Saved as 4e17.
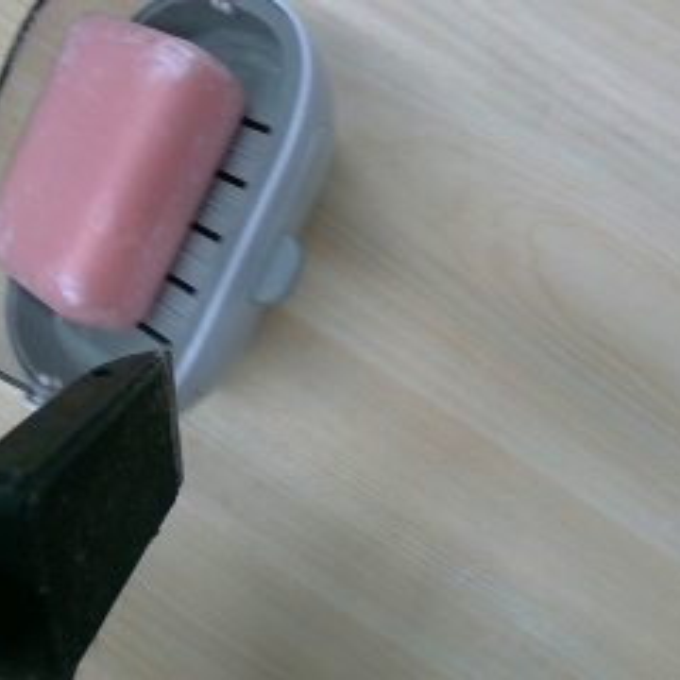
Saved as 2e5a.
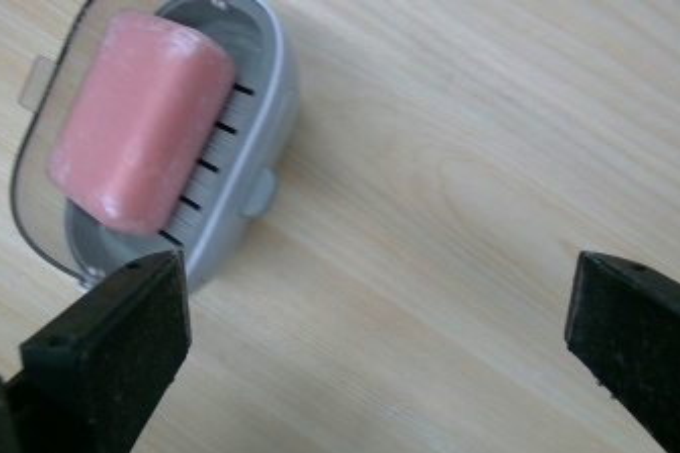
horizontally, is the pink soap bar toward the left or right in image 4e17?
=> left
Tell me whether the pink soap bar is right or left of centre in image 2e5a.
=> left
